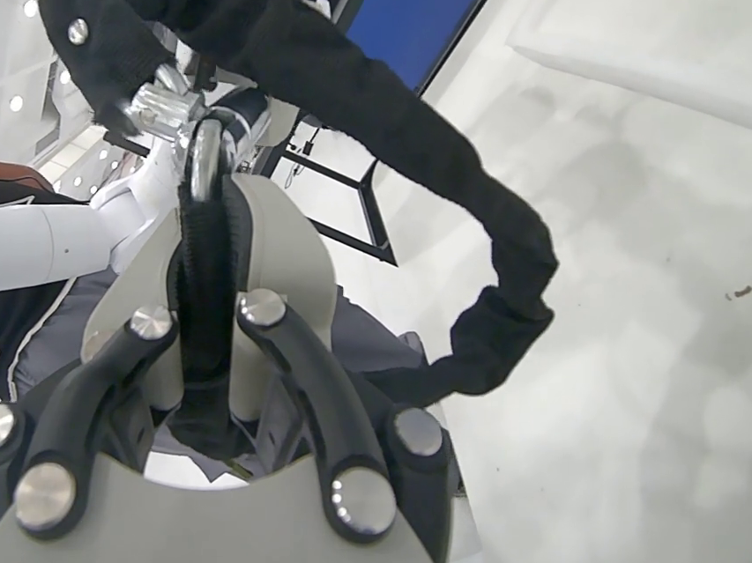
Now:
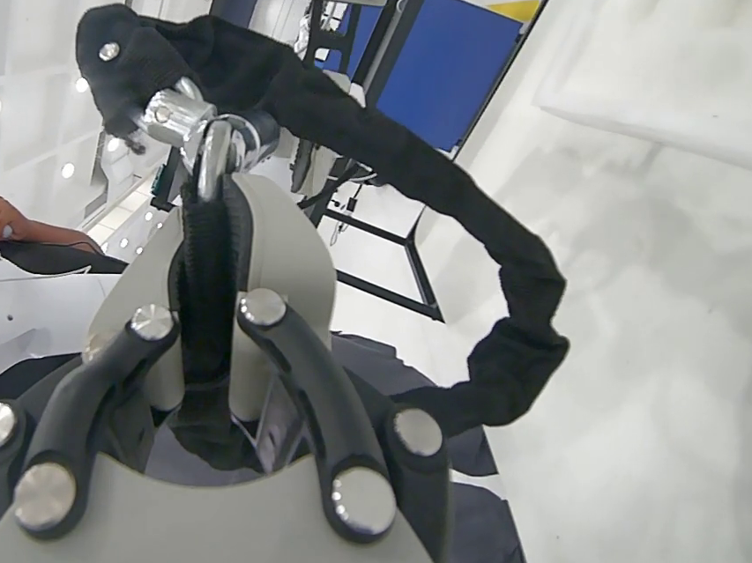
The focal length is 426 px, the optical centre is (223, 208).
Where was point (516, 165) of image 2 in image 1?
[485, 105]
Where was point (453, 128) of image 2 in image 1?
[416, 74]
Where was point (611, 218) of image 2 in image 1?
[575, 166]
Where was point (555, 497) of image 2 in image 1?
[498, 432]
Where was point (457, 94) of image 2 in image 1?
[422, 40]
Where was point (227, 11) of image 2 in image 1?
out of view
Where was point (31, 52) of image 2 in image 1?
out of view
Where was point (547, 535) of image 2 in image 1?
[488, 467]
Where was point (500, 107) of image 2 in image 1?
[470, 50]
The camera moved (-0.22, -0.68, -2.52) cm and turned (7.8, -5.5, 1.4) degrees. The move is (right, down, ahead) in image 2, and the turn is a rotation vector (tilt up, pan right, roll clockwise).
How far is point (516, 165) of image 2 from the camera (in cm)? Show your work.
In image 1: (485, 105)
Lens distortion: too large to triangulate
Estimated depth ≈ 47.0 cm
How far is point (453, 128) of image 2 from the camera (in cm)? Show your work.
In image 1: (416, 74)
Lens distortion: small
Corrected for the turn = (416, 74) rotated by (-7.8, 5.5, -1.4) degrees = (457, 125)
Disparity in x = 457 − 453 = 4 px, too small to triangulate
Estimated depth ≈ 184.1 cm
